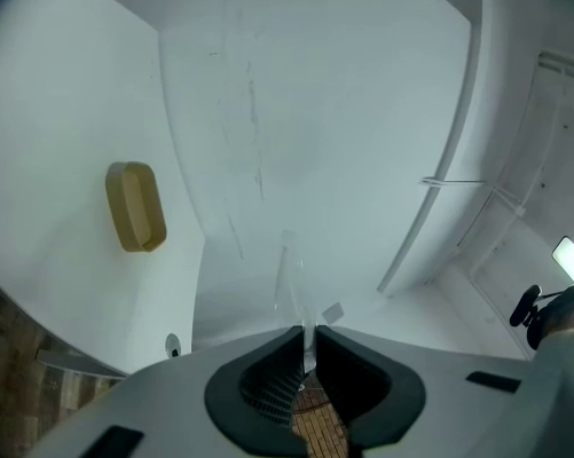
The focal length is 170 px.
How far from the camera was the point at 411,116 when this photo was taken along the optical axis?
24.03 inches

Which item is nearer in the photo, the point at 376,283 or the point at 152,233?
the point at 152,233

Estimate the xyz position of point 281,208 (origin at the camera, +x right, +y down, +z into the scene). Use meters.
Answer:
(-0.026, -0.090, 0.777)

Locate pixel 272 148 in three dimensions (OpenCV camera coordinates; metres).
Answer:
(-0.058, -0.294, 0.610)

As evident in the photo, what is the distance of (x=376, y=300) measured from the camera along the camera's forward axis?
159.5cm

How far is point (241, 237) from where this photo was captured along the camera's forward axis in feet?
2.69

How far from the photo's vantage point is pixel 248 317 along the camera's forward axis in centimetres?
130.0

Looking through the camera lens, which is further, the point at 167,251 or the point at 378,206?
the point at 378,206

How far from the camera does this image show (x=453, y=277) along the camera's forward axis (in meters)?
1.51

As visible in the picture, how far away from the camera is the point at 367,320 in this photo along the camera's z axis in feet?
4.80

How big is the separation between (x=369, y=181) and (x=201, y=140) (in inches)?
29.23

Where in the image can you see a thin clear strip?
[295, 287]

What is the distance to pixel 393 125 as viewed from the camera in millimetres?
630

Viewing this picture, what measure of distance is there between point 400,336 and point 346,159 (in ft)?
5.77

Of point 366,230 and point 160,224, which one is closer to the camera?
point 160,224

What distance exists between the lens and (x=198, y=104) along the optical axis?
46.5 centimetres

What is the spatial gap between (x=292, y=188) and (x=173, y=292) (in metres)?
0.57

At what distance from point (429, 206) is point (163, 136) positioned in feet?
4.72
